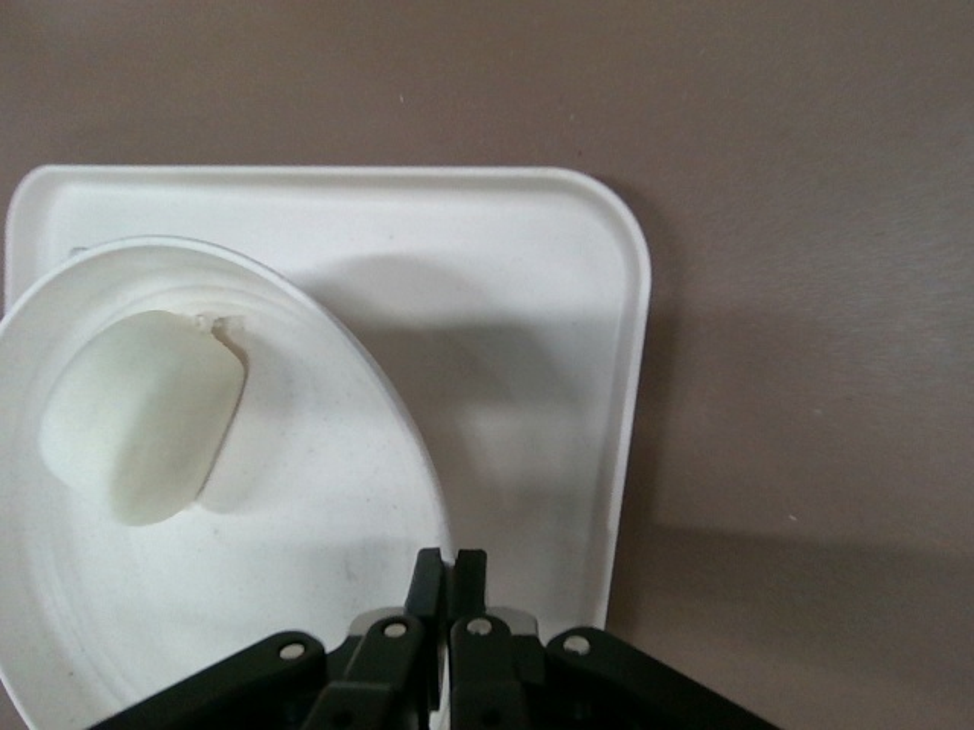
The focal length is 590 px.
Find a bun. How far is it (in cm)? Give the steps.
Pixel: (139, 434)
Edges: (96, 503), (188, 318)
Span in the image = sqrt((188 - 96)^2 + (503 - 318)^2) = 207 px
Physical span ≈ 5.7 cm
Distance = focal length * physical span / span in the image = 590 * 5.7 / 207 = 16.2 cm
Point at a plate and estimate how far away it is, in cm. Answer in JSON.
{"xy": [305, 578], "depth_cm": 18.4}
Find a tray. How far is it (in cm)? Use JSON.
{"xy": [518, 304], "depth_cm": 19.9}
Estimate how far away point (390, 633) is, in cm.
11.6
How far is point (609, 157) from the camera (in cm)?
18.6
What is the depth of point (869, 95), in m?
0.159
